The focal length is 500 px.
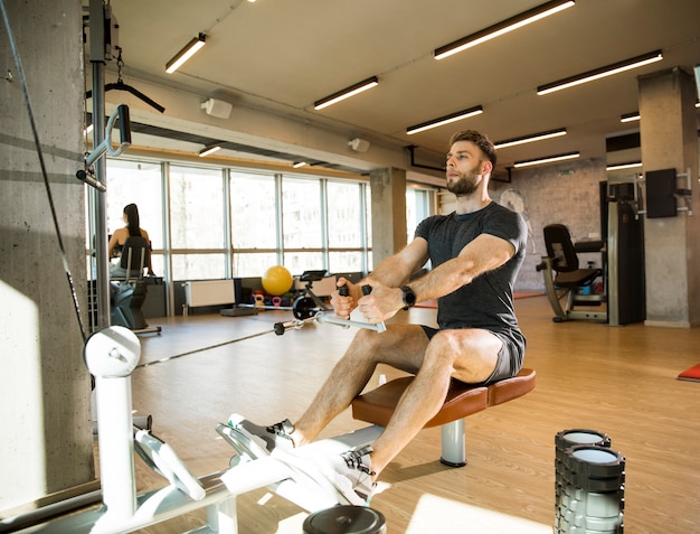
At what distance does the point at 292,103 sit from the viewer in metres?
6.55

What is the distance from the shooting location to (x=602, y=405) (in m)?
2.56

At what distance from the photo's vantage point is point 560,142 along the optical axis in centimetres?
931

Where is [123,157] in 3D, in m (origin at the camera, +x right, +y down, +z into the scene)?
(-3.77, -1.83, 8.31)

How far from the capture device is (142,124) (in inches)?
246

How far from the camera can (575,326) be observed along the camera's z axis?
5.61 meters

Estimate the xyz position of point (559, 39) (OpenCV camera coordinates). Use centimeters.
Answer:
(207, -224, 492)

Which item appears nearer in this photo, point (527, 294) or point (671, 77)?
point (671, 77)

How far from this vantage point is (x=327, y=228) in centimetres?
1095

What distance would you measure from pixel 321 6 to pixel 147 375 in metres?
3.25

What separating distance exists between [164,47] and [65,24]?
3.50 m

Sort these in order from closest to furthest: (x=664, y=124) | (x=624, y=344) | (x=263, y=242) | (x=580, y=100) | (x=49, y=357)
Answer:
(x=49, y=357) → (x=624, y=344) → (x=664, y=124) → (x=580, y=100) → (x=263, y=242)

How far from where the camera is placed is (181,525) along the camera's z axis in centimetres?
151

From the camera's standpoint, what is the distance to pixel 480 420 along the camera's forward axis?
2.42 meters

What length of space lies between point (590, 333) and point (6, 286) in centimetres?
501

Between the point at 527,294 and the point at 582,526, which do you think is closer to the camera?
the point at 582,526

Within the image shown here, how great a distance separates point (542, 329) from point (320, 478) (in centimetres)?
473

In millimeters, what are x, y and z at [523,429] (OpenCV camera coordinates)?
(788, 734, 2260)

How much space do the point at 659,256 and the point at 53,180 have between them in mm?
5873

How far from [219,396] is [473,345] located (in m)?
1.89

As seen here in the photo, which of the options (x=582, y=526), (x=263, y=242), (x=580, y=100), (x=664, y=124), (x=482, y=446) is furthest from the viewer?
(x=263, y=242)

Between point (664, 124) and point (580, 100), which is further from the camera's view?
point (580, 100)

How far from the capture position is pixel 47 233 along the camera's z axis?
1613 millimetres
